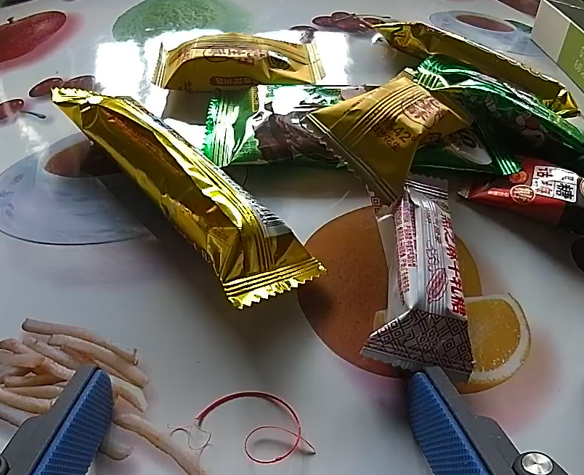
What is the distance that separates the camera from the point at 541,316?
138mm

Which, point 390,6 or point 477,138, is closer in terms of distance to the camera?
point 477,138

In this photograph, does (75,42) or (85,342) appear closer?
(85,342)

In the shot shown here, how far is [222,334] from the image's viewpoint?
127 mm

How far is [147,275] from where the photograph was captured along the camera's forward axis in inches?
5.44

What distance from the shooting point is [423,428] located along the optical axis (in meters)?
0.105

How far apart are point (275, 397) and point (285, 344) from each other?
0.017 metres

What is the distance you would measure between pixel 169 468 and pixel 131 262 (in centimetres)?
6.8

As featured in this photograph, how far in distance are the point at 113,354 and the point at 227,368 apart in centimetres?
3.4

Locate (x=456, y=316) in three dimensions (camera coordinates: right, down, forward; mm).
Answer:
(47, 22, 119)

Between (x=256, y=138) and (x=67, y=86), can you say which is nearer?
(x=256, y=138)

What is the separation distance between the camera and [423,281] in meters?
0.121

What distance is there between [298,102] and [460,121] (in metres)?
0.067

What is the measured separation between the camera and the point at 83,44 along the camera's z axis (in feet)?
0.775

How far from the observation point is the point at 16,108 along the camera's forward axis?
194mm

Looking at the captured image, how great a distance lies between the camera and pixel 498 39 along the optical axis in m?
0.276

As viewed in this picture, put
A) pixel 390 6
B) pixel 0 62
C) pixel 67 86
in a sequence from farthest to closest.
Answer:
pixel 390 6
pixel 0 62
pixel 67 86

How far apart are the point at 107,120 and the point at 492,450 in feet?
0.523

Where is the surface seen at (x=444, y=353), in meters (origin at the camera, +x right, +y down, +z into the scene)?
(0.043, 0.032, 0.118)

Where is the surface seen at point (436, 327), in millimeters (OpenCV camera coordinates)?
(40, 24, 117)

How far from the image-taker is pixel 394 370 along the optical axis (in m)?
0.124

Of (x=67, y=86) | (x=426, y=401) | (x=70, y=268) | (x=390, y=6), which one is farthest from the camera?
(x=390, y=6)

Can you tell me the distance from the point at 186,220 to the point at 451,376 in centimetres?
9.1
